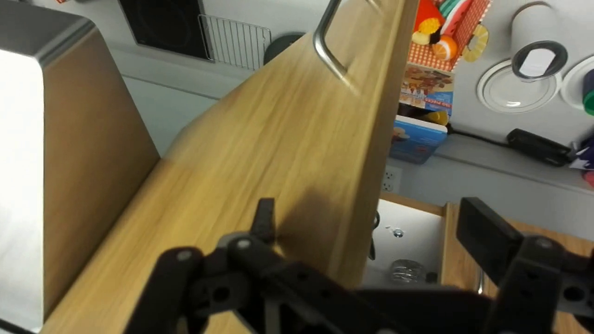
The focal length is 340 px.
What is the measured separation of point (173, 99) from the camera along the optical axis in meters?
1.027

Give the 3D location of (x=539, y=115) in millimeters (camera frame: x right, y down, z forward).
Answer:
(642, -139, 911)

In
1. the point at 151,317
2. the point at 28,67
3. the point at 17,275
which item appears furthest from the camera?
the point at 17,275

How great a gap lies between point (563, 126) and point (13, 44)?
44.95 inches

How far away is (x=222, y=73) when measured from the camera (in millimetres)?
1063

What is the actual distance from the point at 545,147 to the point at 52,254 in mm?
1134

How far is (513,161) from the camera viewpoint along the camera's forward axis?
3.280 ft

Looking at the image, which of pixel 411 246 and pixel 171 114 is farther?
pixel 171 114

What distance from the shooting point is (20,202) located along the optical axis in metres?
0.387

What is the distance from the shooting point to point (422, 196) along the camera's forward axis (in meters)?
0.956

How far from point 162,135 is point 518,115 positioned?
3.240 feet

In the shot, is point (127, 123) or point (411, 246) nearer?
point (127, 123)

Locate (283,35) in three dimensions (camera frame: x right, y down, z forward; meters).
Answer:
(-0.040, -0.355, 0.910)

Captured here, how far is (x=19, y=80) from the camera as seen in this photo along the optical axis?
0.327 meters

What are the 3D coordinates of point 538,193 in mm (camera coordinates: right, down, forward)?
(675, 72, 962)

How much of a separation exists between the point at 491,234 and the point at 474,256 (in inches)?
0.72

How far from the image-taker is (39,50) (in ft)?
1.047

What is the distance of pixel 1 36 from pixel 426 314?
42.5cm

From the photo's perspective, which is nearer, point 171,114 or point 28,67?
point 28,67

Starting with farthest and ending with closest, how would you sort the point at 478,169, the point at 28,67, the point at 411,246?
the point at 478,169 → the point at 411,246 → the point at 28,67

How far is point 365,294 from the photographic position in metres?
0.095

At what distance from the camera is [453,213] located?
1.674ft

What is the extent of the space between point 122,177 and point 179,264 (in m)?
0.441
